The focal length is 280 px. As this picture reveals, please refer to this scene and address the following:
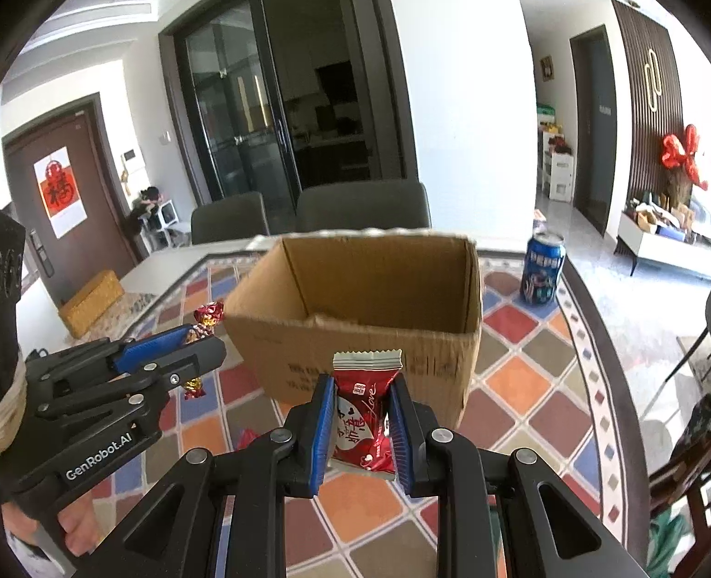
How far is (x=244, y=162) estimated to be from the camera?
164.7cm

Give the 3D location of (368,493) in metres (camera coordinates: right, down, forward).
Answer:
(0.012, 0.194, 0.219)

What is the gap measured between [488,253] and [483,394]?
0.340 meters

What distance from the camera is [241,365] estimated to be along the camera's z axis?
0.391 m

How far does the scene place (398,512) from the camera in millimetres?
198

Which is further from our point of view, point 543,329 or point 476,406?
point 543,329

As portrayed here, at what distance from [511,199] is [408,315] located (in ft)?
3.922

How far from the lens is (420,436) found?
0.072 m

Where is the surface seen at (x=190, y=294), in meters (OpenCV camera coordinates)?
(-0.407, 0.009, 0.615)

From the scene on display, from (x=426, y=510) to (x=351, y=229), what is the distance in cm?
66.3

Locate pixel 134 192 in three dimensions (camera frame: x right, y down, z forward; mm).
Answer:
(-1800, -820, 1698)

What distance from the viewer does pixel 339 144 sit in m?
3.137

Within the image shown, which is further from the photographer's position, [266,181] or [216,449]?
[266,181]

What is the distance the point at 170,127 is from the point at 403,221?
1915mm

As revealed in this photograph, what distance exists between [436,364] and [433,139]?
1.262 metres

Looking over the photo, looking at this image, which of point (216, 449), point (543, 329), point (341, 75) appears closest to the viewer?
point (216, 449)

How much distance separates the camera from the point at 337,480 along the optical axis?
9.27 inches

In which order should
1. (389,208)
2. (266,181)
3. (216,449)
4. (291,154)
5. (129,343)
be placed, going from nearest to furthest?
(129,343)
(216,449)
(389,208)
(291,154)
(266,181)

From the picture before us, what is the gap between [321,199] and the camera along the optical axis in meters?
0.757

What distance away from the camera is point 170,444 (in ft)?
0.921

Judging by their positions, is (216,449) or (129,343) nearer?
(129,343)

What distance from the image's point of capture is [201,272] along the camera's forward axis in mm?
706

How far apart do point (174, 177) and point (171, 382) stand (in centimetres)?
222.9
